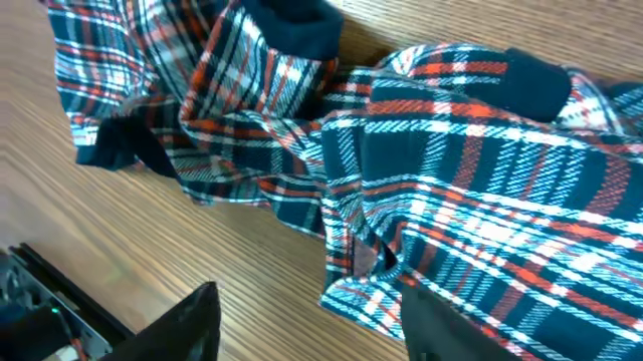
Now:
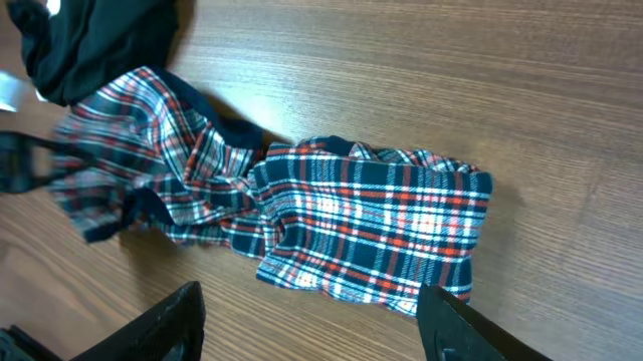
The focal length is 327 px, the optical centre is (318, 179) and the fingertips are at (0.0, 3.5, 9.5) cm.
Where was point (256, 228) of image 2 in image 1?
[316, 192]
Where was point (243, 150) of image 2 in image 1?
[302, 61]
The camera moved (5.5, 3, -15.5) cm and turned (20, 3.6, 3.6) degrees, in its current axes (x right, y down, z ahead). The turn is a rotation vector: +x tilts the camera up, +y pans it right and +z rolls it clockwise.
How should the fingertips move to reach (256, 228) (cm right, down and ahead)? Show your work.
In image 1: (316, 192)
Lens distortion: small
Without the rotation = (316, 192) rotated by (-20, -3.6, -3.6) degrees = (299, 314)
Disparity in y = 314 - 228 = 86 px
Pixels from centre = 314 - 179 = 135 px
Depth = (focal length * move down - pixels from centre * move ahead) / disparity = (327 * 3 - 135 * (-15.5)) / 86 = (981 - (-2092.5)) / 86 = 3073.5 / 86 = 35.7 cm
Right of the camera = (x - centre x) * depth / focal length = (256 - 318) * 35.7 / 327 = -6.8 cm
Down from the camera = (y - centre y) * depth / focal length = (228 - 179) * 35.7 / 327 = 5.3 cm
From the fingertips = (right, down, depth) - fingertips = (-6.8, 5.3, 35.7) - (0.0, 3.5, 9.5) = (-6.8, 1.8, 26.2) cm
Between the fingers? no
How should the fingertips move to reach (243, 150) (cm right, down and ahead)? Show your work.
In image 1: (302, 61)
Lens distortion: small
Without the rotation = (302, 61) rotated by (-20, -3.6, -3.6) degrees = (279, 181)
Disparity in x = 279 - 243 = 36 px
Pixels from centre = 279 - 318 = -39 px
Depth = (focal length * move right - pixels from centre * move ahead) / disparity = (327 * 5.5 - (-39) * (-15.5)) / 36 = (1798.5 - 604.5) / 36 = 1194 / 36 = 33.2 cm
Right of the camera = (x - centre x) * depth / focal length = (243 - 318) * 33.2 / 327 = -7.6 cm
Down from the camera = (y - centre y) * depth / focal length = (150 - 179) * 33.2 / 327 = -2.9 cm
From the fingertips = (right, down, depth) - fingertips = (-7.6, -2.9, 33.2) - (0.0, 3.5, 9.5) = (-7.6, -6.4, 23.7) cm
Between the fingers? no
